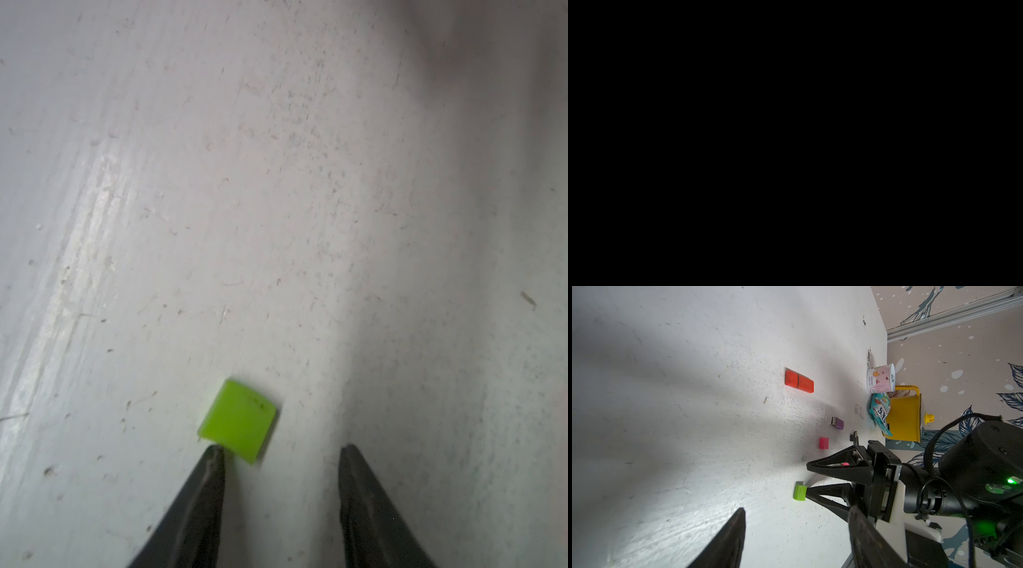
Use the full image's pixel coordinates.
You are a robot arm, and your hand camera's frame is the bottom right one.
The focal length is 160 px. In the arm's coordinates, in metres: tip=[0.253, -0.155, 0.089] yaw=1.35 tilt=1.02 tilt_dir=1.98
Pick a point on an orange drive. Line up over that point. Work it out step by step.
Orange drive: pixel (801, 381)
Where the gripper would land: (730, 487)
Gap right in the picture: about 0.090 m
Gap up in the picture: about 0.108 m
Picture right, in the arm's axes = (cos(yaw), sin(yaw)) = (cos(1.35), sin(1.35)) = (0.219, 0.976)
Picture up, in the arm's axes = (-sin(yaw), cos(yaw)) = (-0.976, 0.219)
Move = gap right * picture right + gap up * picture up = 0.090 * (0.219, 0.976) + 0.108 * (-0.976, 0.219) = (-0.086, 0.111) m
New position = tip + move = (0.253, -0.155) + (-0.086, 0.111) = (0.167, -0.044) m
Length of the move = sqrt((-0.086)^2 + 0.111^2) = 0.140 m
Lined up before moving (within 0.02 m)? 0.140 >= 0.02, so no
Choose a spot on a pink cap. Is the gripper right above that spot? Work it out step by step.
Pink cap: pixel (824, 442)
Where the gripper would land: (730, 487)
Gap right in the picture: about 0.155 m
Gap up in the picture: about 0.030 m
Picture right, in the arm's axes = (cos(yaw), sin(yaw)) = (cos(1.35), sin(1.35)) = (0.219, 0.976)
Picture up, in the arm's axes = (-sin(yaw), cos(yaw)) = (-0.976, 0.219)
Move = gap right * picture right + gap up * picture up = 0.155 * (0.219, 0.976) + 0.030 * (-0.976, 0.219) = (0.005, 0.158) m
New position = tip + move = (0.253, -0.155) + (0.005, 0.158) = (0.258, 0.003) m
Length of the move = sqrt(0.005^2 + 0.158^2) = 0.158 m
Lined up (within 0.02 m)? 0.158 >= 0.02, so no
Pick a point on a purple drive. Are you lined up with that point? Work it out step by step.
Purple drive: pixel (838, 423)
Where the gripper would land: (730, 487)
Gap right in the picture: about 0.208 m
Gap up in the picture: about 0.062 m
Picture right, in the arm's axes = (cos(yaw), sin(yaw)) = (cos(1.35), sin(1.35)) = (0.219, 0.976)
Picture up, in the arm's axes = (-sin(yaw), cos(yaw)) = (-0.976, 0.219)
Move = gap right * picture right + gap up * picture up = 0.208 * (0.219, 0.976) + 0.062 * (-0.976, 0.219) = (-0.015, 0.217) m
New position = tip + move = (0.253, -0.155) + (-0.015, 0.217) = (0.238, 0.062) m
Length of the move = sqrt((-0.015)^2 + 0.217^2) = 0.218 m
Lined up (within 0.02 m)? 0.218 >= 0.02, so no
